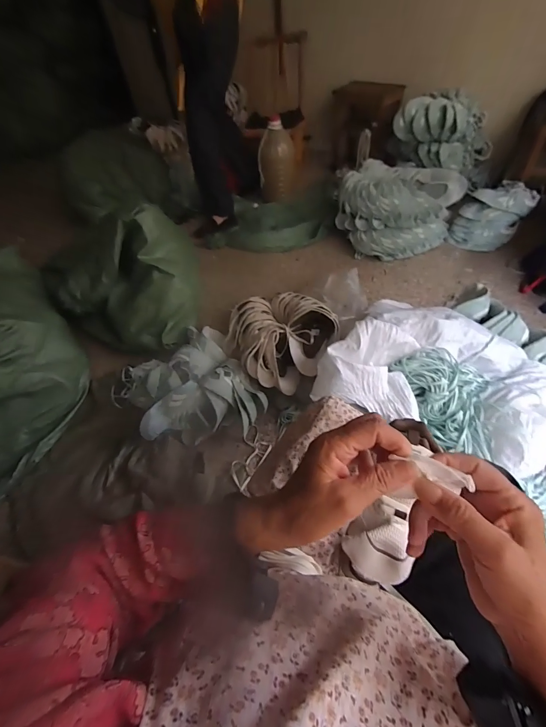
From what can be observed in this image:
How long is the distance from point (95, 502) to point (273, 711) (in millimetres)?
879

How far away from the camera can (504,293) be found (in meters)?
1.27

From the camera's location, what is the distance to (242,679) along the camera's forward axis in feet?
0.76

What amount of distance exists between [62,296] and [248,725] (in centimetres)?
129.8

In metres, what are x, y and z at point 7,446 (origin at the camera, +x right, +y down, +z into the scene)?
(-0.822, 0.257, 1.011)

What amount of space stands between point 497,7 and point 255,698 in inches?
103.24

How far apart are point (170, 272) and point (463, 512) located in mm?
1136

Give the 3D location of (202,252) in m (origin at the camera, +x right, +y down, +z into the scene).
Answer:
(-0.364, -0.575, 1.695)

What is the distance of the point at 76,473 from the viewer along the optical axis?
3.441 feet

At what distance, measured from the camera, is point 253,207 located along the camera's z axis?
1850 mm

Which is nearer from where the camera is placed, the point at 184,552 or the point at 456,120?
the point at 184,552

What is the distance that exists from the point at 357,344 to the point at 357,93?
1.81 m

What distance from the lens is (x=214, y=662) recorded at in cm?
24.7

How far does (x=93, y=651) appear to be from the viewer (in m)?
0.24

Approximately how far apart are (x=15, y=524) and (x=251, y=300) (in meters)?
1.00

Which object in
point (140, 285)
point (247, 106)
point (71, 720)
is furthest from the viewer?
point (247, 106)

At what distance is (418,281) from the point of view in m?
1.41

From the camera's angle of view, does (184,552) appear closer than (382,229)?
Yes

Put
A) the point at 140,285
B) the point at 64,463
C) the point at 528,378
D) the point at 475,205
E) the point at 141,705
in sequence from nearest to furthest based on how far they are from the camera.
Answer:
the point at 141,705, the point at 528,378, the point at 64,463, the point at 140,285, the point at 475,205

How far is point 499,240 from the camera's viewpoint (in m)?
1.41

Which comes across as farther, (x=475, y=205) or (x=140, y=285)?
(x=475, y=205)

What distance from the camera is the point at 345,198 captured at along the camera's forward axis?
1.46 meters

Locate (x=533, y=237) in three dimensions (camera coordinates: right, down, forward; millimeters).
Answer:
(1117, -540, 1398)
